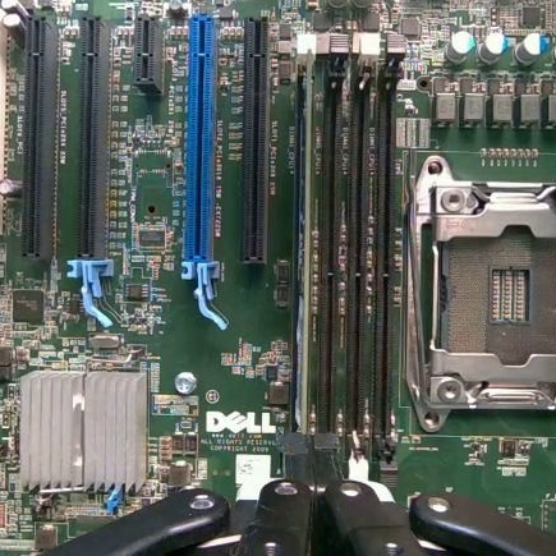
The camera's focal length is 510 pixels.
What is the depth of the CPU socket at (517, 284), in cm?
18.9
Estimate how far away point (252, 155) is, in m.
0.19
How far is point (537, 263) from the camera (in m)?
0.19
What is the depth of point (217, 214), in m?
0.19
